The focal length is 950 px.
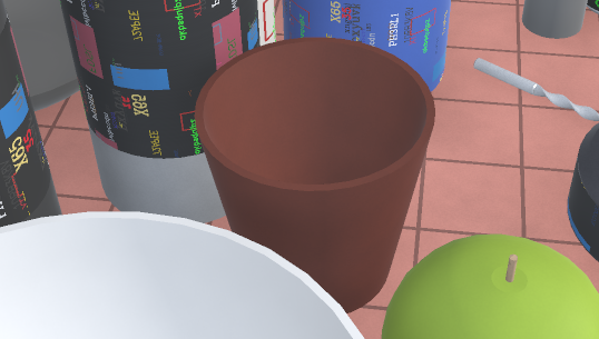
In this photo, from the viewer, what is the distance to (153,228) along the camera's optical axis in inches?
12.69

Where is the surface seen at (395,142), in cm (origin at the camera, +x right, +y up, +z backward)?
(3.8, 1.0, -37.0)

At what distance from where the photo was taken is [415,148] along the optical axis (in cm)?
32.1

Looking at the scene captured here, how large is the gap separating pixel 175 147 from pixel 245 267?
0.083 meters

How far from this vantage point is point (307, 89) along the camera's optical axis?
379 millimetres

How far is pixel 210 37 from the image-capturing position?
13.85 inches

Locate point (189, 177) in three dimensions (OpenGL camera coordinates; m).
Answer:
(-0.045, -0.003, -0.393)

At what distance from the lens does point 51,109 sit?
1.547ft

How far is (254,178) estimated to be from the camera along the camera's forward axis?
0.313 meters

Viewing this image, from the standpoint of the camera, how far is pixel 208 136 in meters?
0.328

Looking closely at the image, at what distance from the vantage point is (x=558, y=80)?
479 millimetres

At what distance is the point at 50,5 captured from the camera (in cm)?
52.3

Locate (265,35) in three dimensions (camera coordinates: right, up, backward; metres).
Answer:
(-0.016, 0.063, -0.445)
